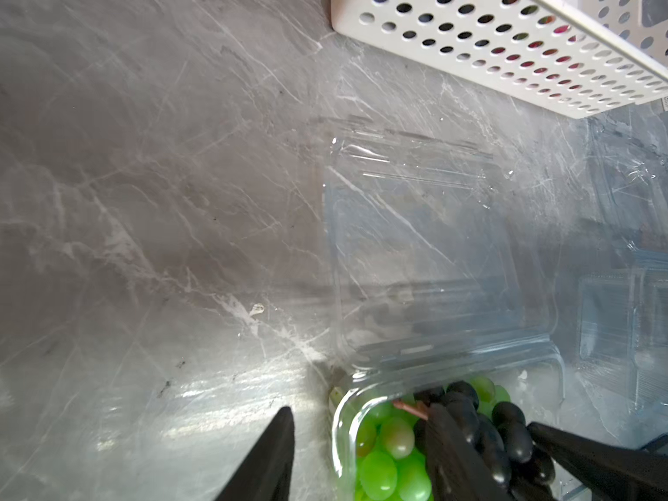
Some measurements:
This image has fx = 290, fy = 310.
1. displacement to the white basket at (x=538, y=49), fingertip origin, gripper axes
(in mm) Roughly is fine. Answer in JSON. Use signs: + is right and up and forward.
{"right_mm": 114, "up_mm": 115, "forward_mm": 162}
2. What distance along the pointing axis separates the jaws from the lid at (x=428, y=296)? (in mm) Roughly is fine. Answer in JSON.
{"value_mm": 120}
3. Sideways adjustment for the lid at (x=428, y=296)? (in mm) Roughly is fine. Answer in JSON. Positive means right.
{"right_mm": 49}
